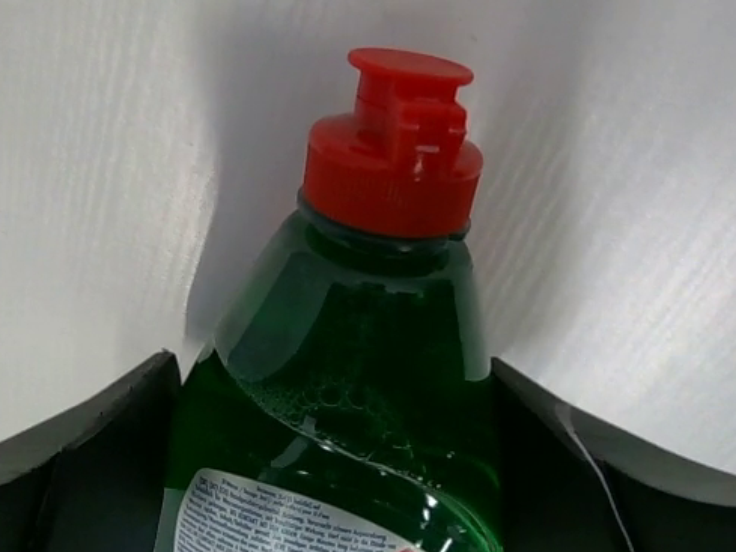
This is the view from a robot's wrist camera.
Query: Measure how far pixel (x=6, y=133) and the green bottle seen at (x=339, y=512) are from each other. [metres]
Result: 0.112 metres.
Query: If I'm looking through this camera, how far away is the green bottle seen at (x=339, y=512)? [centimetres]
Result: 9.2 centimetres.
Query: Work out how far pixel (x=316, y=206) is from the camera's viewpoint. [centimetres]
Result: 9.7 centimetres.
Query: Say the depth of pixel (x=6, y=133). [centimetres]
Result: 13.1 centimetres.
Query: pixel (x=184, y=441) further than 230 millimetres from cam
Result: No.
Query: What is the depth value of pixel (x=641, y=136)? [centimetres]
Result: 12.4 centimetres.
